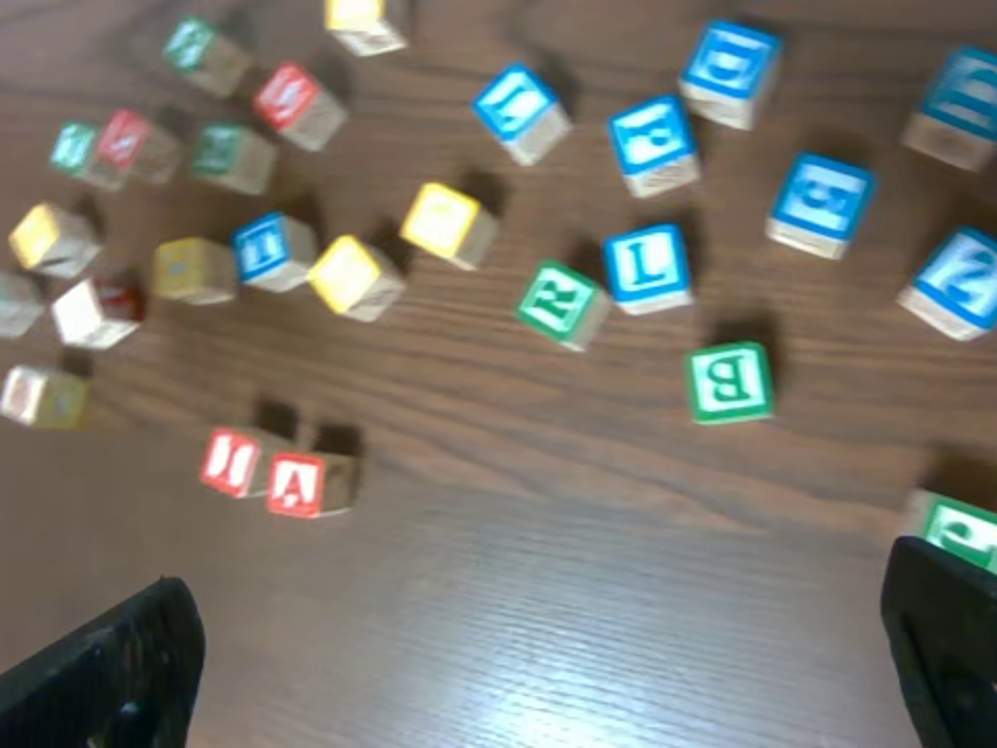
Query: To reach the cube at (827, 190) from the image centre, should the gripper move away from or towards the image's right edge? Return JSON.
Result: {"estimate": "towards"}
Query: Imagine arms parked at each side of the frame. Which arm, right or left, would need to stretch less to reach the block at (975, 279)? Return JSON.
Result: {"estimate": "right"}
